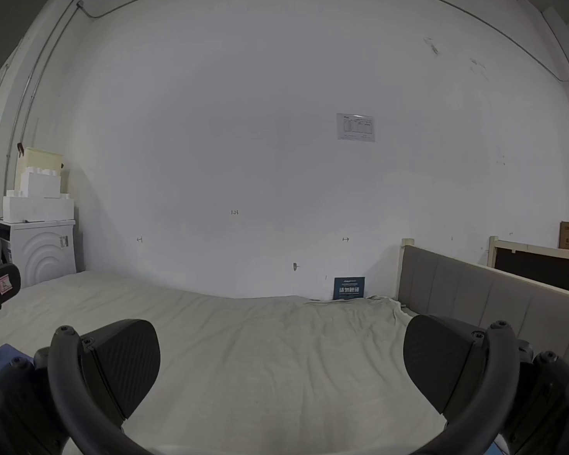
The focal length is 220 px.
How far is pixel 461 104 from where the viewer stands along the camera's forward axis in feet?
3.519

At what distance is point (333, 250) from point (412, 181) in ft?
2.048

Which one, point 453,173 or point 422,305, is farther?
point 453,173

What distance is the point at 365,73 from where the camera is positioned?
1089 mm

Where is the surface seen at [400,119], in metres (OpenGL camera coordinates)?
(0.710, 0.646, -1.107)

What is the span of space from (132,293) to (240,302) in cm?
60.5

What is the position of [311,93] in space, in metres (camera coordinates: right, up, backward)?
(0.160, 0.773, -1.113)

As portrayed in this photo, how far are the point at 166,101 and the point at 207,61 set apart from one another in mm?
386

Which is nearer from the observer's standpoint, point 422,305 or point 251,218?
point 422,305

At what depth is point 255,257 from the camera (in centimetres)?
119.2

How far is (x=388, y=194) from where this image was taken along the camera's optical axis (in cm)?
114.7

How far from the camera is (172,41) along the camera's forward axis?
1098 mm

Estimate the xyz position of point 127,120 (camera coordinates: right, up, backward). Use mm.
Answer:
(-1104, 723, -1155)

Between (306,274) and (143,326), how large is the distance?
3.767 ft

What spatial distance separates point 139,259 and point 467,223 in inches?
84.86

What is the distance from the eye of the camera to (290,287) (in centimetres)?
119.7

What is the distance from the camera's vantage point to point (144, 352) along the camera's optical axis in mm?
70

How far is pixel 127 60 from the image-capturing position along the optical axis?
1.115 m

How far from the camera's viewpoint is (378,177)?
3.747 feet

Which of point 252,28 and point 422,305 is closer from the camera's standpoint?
point 422,305

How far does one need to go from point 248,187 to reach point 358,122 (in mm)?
731
